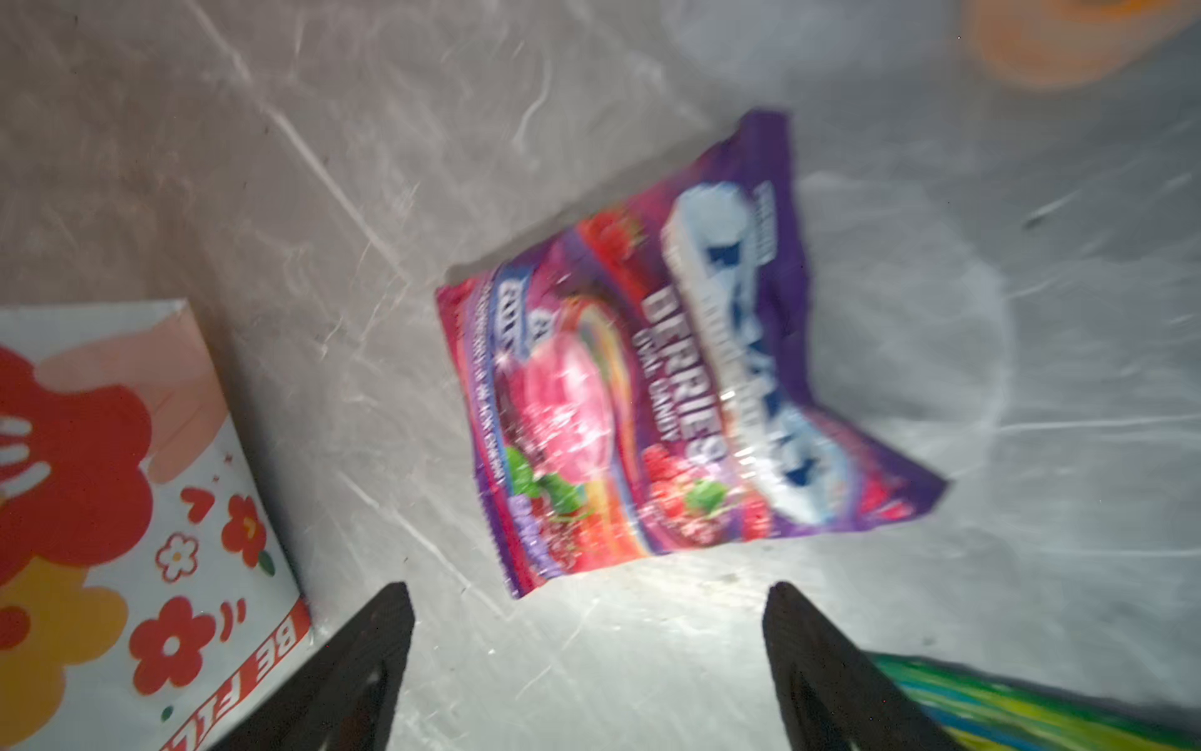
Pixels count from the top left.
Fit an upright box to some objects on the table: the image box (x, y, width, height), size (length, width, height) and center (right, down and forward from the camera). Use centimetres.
1. purple candy bag: [437, 111, 509, 485]; [15.4, 12.1, 3.8]; [1.1, 0.4, 16.0] cm

